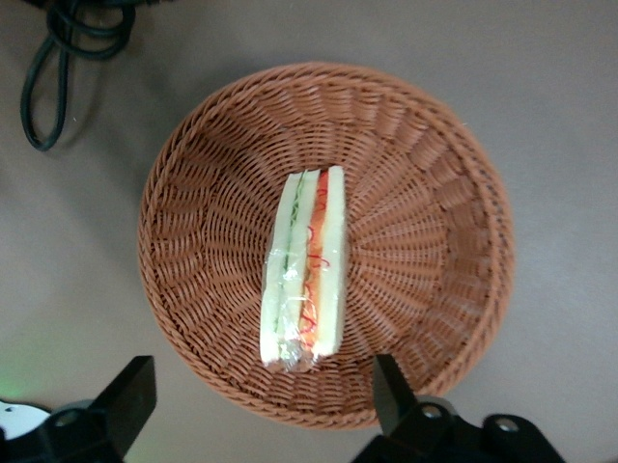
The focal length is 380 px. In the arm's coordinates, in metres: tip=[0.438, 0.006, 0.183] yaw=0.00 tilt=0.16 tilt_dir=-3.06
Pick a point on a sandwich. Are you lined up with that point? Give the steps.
Sandwich: pixel (307, 265)
Spot straight below the gripper: (310, 298)
Error right in the picture: about -0.005 m
Error up in the picture: about 0.017 m
Picture right, in the arm's axes = (cos(yaw), sin(yaw)) = (cos(0.00), sin(0.00)) = (1.000, 0.000)
Picture up, in the arm's axes = (-sin(yaw), cos(yaw)) = (0.000, 1.000)
Move = error right * picture right + error up * picture up = -0.005 * (1.000, 0.000) + 0.017 * (0.000, 1.000) = (-0.005, 0.017) m
New position = tip + move = (0.438, 0.006) + (-0.005, 0.017) = (0.433, 0.023) m
Length of the move = sqrt((-0.005)^2 + 0.017^2) = 0.018 m
Lined up (within 0.02 m)? 0.018 < 0.02, so yes
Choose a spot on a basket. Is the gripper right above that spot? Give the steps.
Basket: pixel (435, 242)
Spot straight below the gripper: (310, 298)
Error right in the picture: about 0.090 m
Error up in the picture: about 0.018 m
Picture right, in the arm's axes = (cos(yaw), sin(yaw)) = (cos(0.00), sin(0.00)) = (1.000, 0.000)
Picture up, in the arm's axes = (-sin(yaw), cos(yaw)) = (0.000, 1.000)
Move = error right * picture right + error up * picture up = 0.090 * (1.000, 0.000) + 0.018 * (0.000, 1.000) = (0.090, 0.018) m
New position = tip + move = (0.438, 0.006) + (0.090, 0.018) = (0.528, 0.024) m
Length of the move = sqrt(0.090^2 + 0.018^2) = 0.092 m
Lined up (within 0.02 m)? 0.092 >= 0.02, so no
